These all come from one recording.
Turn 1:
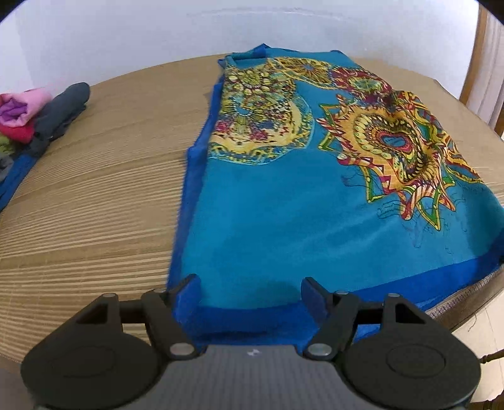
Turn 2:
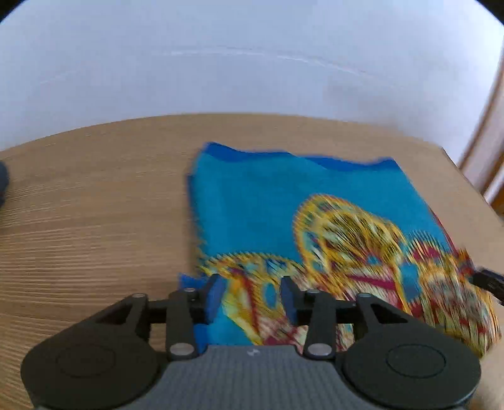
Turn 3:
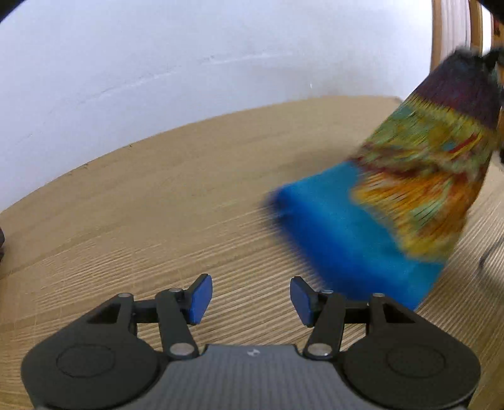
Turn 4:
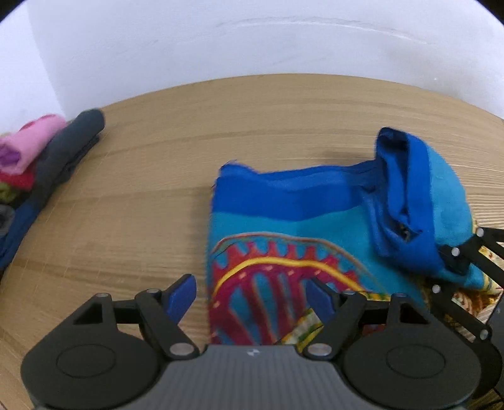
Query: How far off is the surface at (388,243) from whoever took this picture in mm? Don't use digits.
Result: one hundred ninety-seven millimetres
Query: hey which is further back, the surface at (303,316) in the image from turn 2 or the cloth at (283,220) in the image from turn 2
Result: the cloth at (283,220) in the image from turn 2
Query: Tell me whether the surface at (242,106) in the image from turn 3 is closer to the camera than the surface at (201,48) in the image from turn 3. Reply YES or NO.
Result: NO
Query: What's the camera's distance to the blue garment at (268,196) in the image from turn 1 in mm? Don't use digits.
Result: two hundred nineteen millimetres
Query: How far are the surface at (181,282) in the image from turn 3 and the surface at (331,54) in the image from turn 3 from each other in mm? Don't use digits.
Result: seven hundred fourteen millimetres
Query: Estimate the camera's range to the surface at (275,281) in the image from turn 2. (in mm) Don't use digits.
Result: two hundred fourteen millimetres
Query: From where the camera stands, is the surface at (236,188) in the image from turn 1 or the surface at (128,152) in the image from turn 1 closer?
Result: the surface at (236,188) in the image from turn 1
